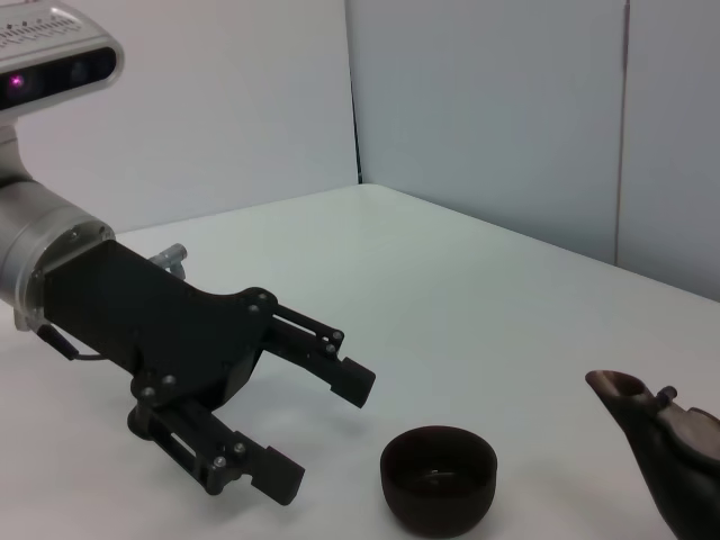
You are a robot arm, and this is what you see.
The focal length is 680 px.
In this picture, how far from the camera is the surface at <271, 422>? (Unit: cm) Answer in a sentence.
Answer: Measured from the camera, the surface at <271, 422> is 39 cm away.
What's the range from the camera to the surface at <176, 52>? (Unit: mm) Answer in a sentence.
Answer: Looking through the camera, the surface at <176, 52> is about 740 mm away.
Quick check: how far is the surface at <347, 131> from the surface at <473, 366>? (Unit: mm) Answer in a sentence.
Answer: A straight line from the surface at <347, 131> to the surface at <473, 366> would be 508 mm long.
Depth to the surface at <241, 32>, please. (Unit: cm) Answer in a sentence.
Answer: In this image, the depth of the surface at <241, 32> is roughly 77 cm.
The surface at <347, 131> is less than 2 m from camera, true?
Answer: Yes
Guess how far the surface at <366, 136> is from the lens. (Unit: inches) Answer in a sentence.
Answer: The z-distance from the camera to the surface at <366, 136> is 34 in.
